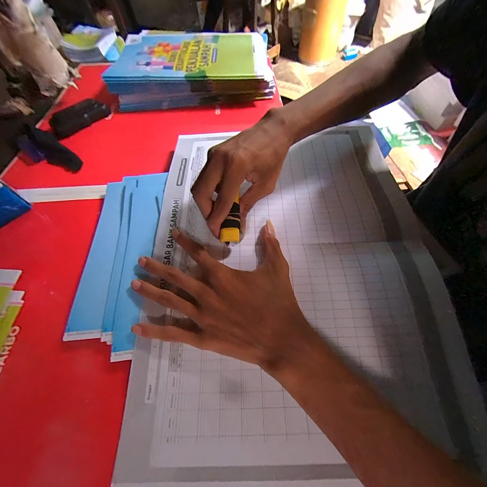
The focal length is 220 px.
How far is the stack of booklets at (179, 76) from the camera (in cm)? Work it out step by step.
Edges: (102, 75), (267, 61)
True span ≈ 38.0 cm
Apparent span = √((267 - 102)² + (75 - 61)²) = 166 px
Depth = focal length · true span / apparent span = 220 · 38.0 / 166 = 50.4 cm
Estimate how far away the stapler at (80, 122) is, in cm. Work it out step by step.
Edges: (51, 131), (105, 104)
True span ≈ 11.8 cm
Apparent span = √((105 - 51)² + (131 - 104)²) = 60 px
Depth = focal length · true span / apparent span = 220 · 11.8 / 60 = 43.3 cm
